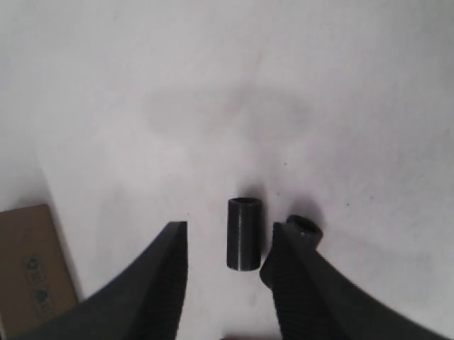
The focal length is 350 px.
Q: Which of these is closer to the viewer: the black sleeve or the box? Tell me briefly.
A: The black sleeve, I think.
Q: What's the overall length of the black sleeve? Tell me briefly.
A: 3.5cm.
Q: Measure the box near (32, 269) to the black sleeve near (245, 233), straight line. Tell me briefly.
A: That's roughly 15.8cm.
